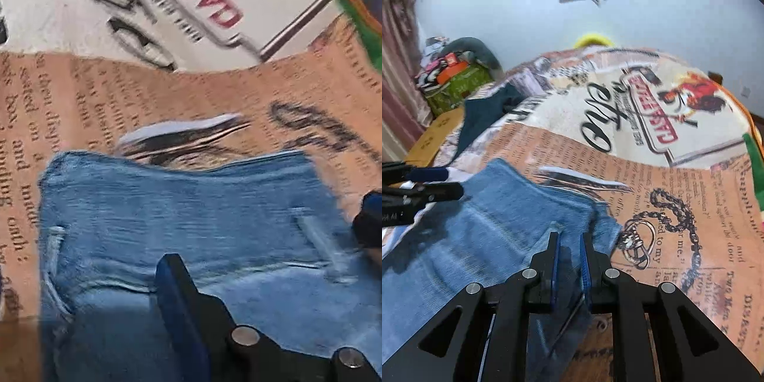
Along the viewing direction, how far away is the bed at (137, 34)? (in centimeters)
28.1

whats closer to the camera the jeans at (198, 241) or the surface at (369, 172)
jeans at (198, 241)

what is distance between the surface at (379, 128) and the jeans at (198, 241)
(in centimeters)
23.8

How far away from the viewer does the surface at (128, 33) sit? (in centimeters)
27.3

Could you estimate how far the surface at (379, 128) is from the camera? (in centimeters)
31.1

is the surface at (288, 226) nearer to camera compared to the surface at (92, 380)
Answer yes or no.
No

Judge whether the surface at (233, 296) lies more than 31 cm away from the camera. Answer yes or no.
No

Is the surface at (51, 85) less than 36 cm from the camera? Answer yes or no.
Yes

